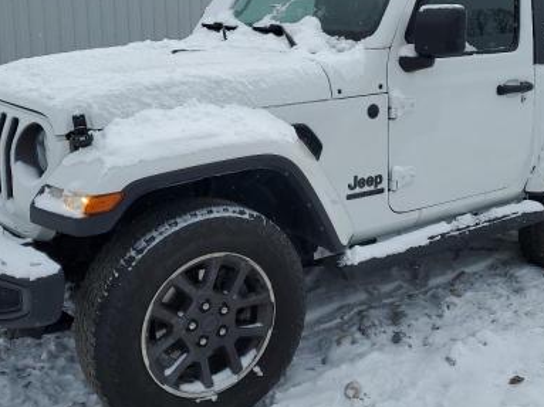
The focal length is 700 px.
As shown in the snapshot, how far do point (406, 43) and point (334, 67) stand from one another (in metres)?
0.41

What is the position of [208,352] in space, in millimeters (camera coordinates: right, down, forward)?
(-239, 562, 2702)

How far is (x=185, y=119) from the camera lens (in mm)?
2548

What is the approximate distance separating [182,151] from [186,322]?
647 millimetres

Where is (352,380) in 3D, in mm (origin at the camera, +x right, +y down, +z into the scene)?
(347, 757, 3022)

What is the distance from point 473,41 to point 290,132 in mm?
1256

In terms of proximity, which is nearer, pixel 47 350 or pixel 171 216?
pixel 171 216

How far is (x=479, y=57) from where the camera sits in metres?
3.36

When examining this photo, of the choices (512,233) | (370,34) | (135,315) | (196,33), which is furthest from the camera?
(512,233)

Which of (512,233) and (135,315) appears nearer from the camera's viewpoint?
(135,315)

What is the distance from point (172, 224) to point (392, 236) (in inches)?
48.4

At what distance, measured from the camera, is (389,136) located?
10.2 feet

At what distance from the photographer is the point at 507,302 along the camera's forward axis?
3.74 metres

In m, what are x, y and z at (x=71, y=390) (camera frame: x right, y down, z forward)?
(-0.84, 0.78, 3.04)

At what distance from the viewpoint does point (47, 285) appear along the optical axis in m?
2.35

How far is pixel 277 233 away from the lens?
2744mm

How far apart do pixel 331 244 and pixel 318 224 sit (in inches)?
4.4

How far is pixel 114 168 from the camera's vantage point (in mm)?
2319

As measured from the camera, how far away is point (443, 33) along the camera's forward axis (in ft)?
9.37

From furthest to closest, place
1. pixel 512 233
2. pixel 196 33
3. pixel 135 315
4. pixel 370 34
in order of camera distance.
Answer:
pixel 512 233 → pixel 196 33 → pixel 370 34 → pixel 135 315

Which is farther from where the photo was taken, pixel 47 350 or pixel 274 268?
pixel 47 350

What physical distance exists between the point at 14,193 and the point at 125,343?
712 mm

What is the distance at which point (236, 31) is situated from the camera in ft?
11.9
